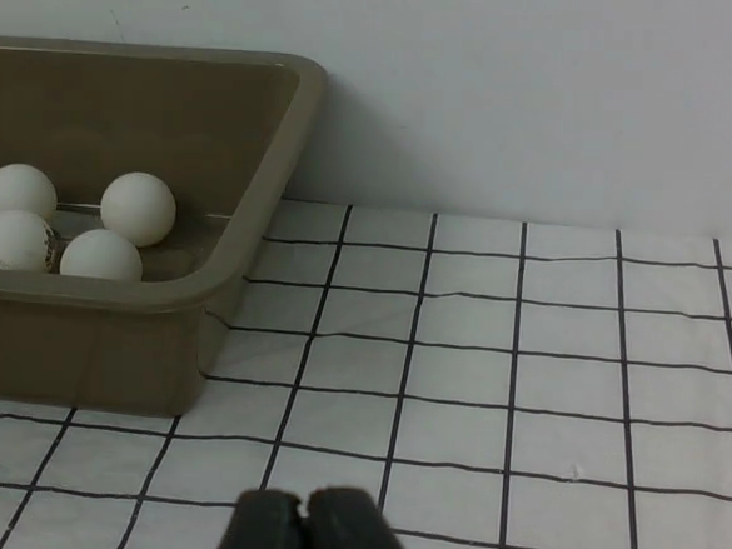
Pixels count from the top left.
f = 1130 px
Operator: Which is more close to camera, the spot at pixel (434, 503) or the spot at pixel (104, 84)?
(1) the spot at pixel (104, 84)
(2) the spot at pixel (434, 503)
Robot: 2
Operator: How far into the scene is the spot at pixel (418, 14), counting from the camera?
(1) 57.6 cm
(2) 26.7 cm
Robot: 1
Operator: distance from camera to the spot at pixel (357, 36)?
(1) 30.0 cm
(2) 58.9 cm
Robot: 2
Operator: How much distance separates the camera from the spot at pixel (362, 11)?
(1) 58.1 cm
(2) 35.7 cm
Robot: 1
